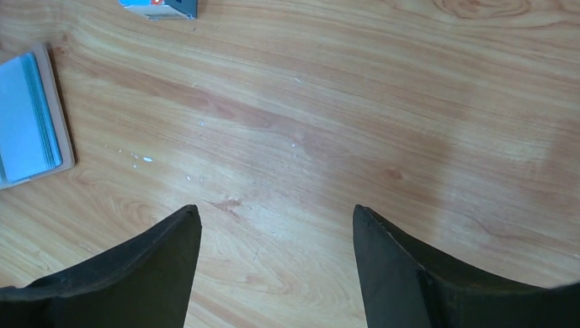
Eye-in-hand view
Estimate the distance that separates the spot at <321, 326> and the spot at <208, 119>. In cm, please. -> 15.7
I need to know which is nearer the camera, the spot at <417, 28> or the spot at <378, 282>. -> spot at <378, 282>
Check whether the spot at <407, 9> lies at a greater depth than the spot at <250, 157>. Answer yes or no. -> No.
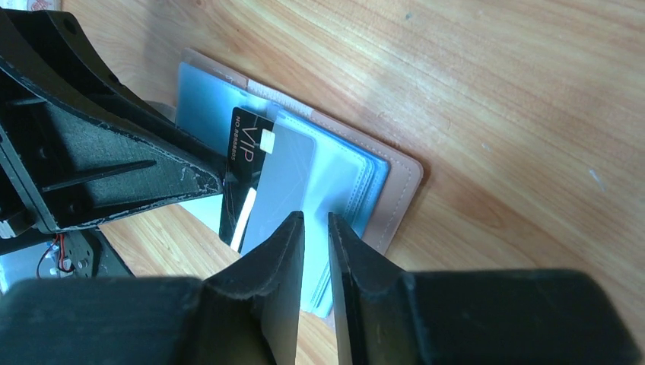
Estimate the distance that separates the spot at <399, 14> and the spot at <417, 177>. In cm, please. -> 6.4
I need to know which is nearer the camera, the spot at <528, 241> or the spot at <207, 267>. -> spot at <528, 241>
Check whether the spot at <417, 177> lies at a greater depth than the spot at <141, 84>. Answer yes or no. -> No.
